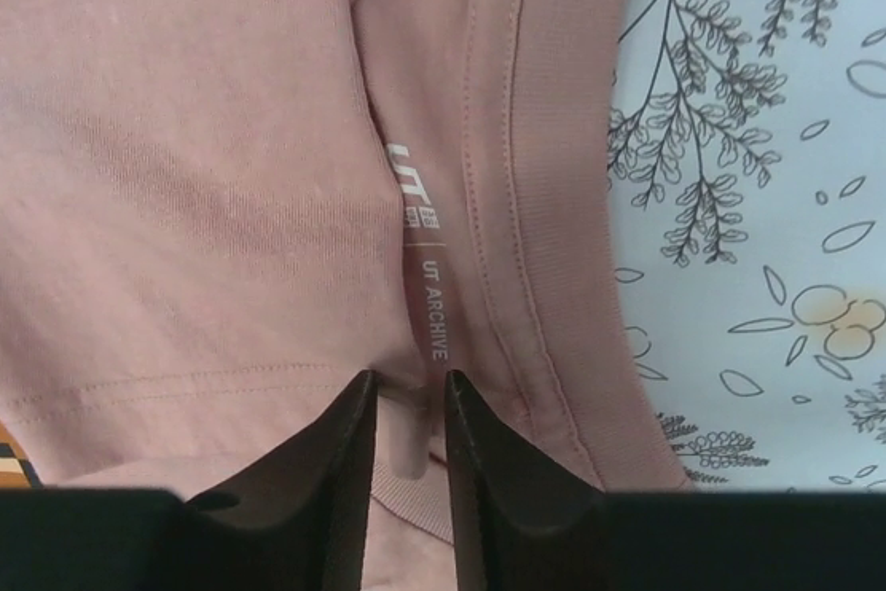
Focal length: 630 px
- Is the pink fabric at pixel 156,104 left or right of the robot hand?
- Left
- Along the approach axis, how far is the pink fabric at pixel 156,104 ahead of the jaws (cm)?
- Approximately 4.7 centimeters
